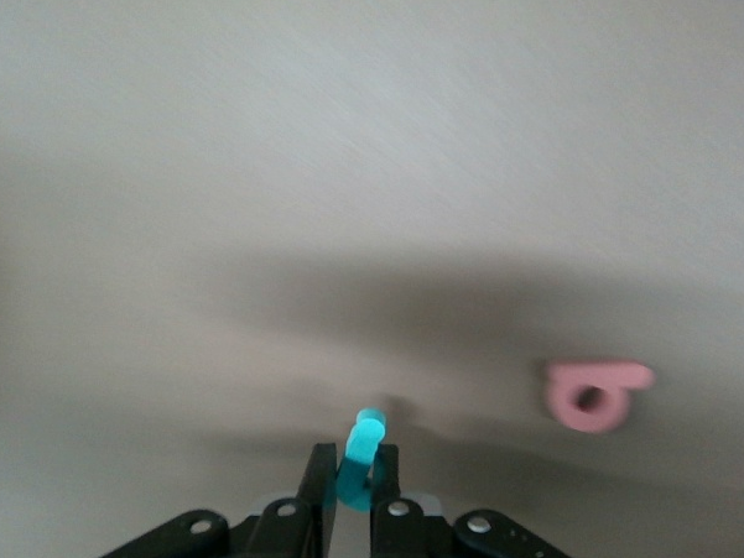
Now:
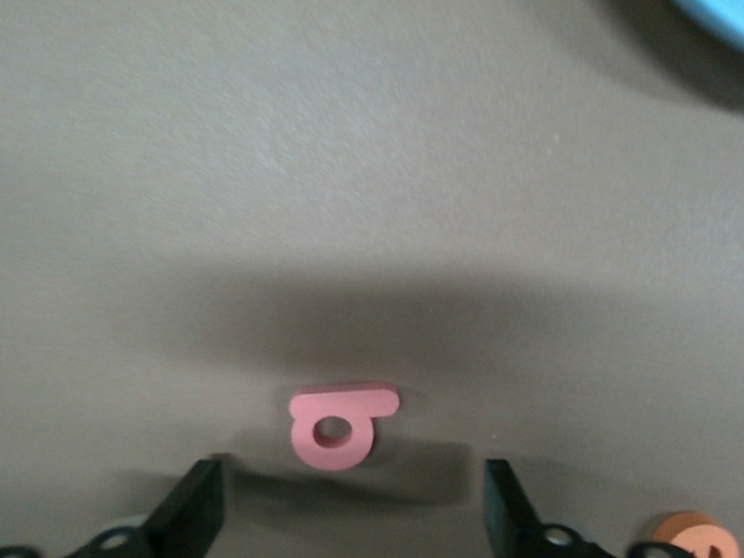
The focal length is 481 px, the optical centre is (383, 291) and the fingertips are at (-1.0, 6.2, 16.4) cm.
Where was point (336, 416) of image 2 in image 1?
[592, 386]
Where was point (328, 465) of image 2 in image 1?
[586, 428]
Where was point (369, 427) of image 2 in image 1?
[624, 397]
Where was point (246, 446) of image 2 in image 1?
[502, 407]
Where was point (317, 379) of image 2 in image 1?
[572, 353]
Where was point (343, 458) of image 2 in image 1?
[600, 422]
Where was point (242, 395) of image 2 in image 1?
[497, 363]
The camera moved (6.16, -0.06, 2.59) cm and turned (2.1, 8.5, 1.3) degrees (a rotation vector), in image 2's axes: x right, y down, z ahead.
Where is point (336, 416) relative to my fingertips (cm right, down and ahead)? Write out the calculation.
In image 1: (592, 386)
Lens distortion: small
Corrected for the turn = (592, 386) rotated by (-2.1, -8.5, -1.3) degrees = (515, 395)
Shift in x = 515 − 336 = 179 px
Pixels from centre = 515 − 383 = 132 px
Depth = (focal length × move right − pixels from centre × move ahead) ÷ shift = (481 × 6.16 − 132 × 2.59) ÷ 179 = (2962.96 − 341.88) ÷ 179 = 2621.08 ÷ 179 = 14.6 cm
Right of the camera = (x − centre x) × depth ÷ focal length = (336 − 383) × 14.6 ÷ 481 = -1.4 cm
Down from the camera = (y − centre y) × depth ÷ focal length = (416 − 291) × 14.6 ÷ 481 = 3.8 cm
From the fingertips = (right, down, depth) − fingertips = (-1.4, 3.8, 14.6) − (-1.0, 6.2, 16.4) = (-0.4, -2.4, -1.8) cm
Is that point where the fingertips would close? no
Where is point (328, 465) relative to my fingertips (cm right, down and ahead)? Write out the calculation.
In image 1: (586, 428)
Lens distortion: small
Corrected for the turn = (586, 428) rotated by (-2.1, -8.5, -1.3) degrees = (511, 436)
Shift in x = 511 − 328 = 183 px
Pixels from centre = 511 − 383 = 128 px
Depth = (focal length × move right − pixels from centre × move ahead) ÷ shift = (481 × 6.16 − 128 × 2.59) ÷ 183 = (2962.96 − 331.52) ÷ 183 = 2631.44 ÷ 183 = 14.4 cm
Right of the camera = (x − centre x) × depth ÷ focal length = (328 − 383) × 14.4 ÷ 481 = -1.6 cm
Down from the camera = (y − centre y) × depth ÷ focal length = (465 − 291) × 14.4 ÷ 481 = 5.2 cm
From the fingertips = (right, down, depth) − fingertips = (-1.6, 5.2, 14.4) − (-1.0, 6.2, 16.4) = (-0.6, -1.0, -2.0) cm
Is that point where the fingertips would close? maybe
